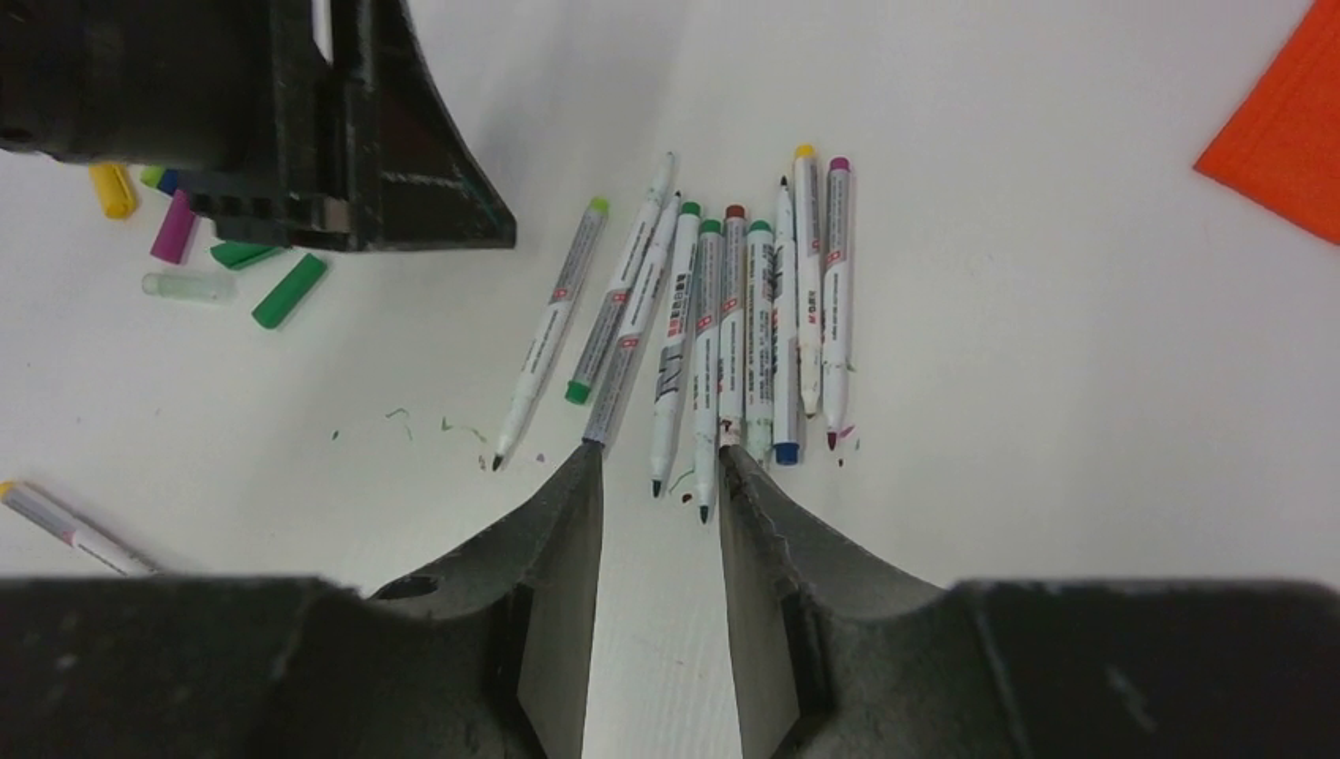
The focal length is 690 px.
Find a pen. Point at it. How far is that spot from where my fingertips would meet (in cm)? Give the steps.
Where the fingertips would meet: at (659, 459), depth ≈ 15.0 cm
Pen: at (550, 331), depth ≈ 31.0 cm
Forward = object depth − fingertip depth = 31.0 − 15.0 = 16.0 cm
Right of the fingertips ≈ -5.1 cm
Down from the fingertips ≈ -4.0 cm
Straight-line distance = √(forward² + right² + down²) = √(16.0² + (-5.1)² + (-4.0)²) = 17.3 cm
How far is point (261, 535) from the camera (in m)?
0.301
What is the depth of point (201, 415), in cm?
32.4
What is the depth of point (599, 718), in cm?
25.9
